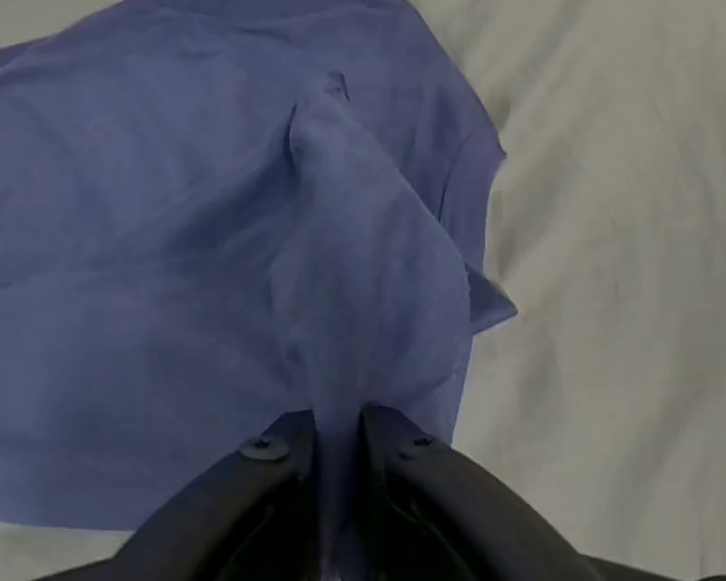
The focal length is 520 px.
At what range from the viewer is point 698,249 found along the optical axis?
208 millimetres

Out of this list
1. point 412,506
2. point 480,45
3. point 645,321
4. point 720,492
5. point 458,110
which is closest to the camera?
point 412,506

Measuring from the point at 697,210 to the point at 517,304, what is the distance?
0.11 m

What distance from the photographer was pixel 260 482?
3.30 inches

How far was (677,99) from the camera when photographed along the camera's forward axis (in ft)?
0.81

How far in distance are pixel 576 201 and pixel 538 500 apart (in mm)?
133

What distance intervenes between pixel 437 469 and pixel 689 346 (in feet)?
0.53

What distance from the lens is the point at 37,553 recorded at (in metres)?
0.17

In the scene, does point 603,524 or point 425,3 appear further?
point 425,3

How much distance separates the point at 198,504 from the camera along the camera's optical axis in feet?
0.25

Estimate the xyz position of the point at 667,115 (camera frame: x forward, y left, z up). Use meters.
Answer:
(0.243, -0.170, 0.090)

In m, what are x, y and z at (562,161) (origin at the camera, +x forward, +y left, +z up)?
(0.237, -0.099, 0.061)

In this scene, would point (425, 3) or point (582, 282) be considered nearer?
point (582, 282)

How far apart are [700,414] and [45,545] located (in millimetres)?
268

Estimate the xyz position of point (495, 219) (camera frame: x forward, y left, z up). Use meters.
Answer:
(0.227, -0.060, 0.031)

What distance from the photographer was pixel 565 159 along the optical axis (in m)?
0.24

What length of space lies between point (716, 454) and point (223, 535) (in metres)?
0.19

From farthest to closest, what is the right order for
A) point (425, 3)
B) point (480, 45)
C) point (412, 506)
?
point (425, 3) → point (480, 45) → point (412, 506)

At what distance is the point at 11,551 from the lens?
0.17 metres

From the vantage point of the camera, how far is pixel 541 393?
0.629ft

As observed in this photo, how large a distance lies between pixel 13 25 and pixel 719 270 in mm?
570

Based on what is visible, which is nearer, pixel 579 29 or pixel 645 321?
pixel 645 321

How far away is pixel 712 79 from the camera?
9.93 inches
